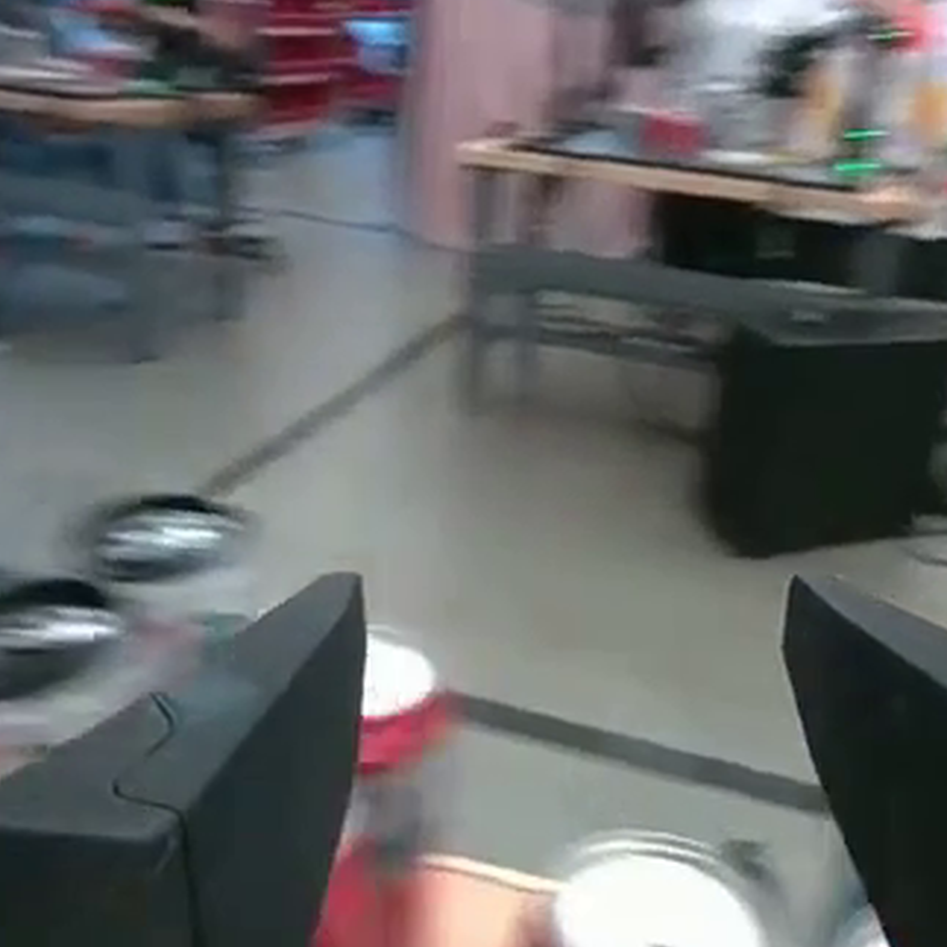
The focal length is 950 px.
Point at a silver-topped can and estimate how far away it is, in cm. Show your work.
Location: (168, 543)
Endpoints: (89, 567), (250, 567)
Span in pixels = 250 - 89 = 161 px
Real span ~ 4.7 cm
Depth = focal length * real span / span in pixels = 950 * 4.7 / 161 = 27.7 cm
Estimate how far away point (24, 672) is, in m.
0.239
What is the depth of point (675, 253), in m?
2.770
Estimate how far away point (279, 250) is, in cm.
435.0
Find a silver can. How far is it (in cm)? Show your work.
Location: (655, 933)
Endpoints: (543, 914), (757, 914)
Span in pixels = 757 - 543 = 214 px
Real span ~ 5.1 cm
Depth = focal length * real span / span in pixels = 950 * 5.1 / 214 = 22.6 cm
